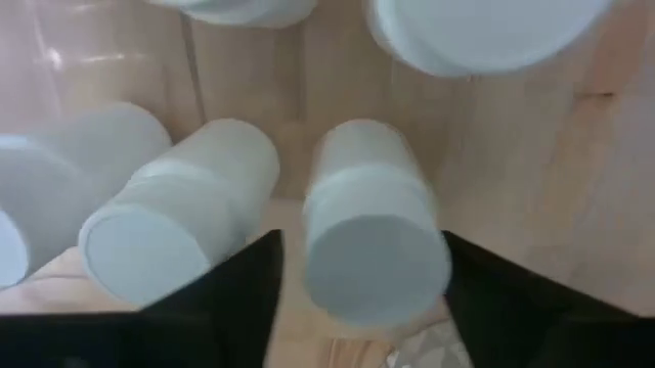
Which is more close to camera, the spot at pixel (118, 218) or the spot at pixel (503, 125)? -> spot at pixel (118, 218)
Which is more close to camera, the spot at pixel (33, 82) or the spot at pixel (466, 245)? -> spot at pixel (466, 245)
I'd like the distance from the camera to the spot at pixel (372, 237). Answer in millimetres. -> 78
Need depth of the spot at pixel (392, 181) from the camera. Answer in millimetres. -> 92
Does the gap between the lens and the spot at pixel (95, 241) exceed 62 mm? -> Yep.
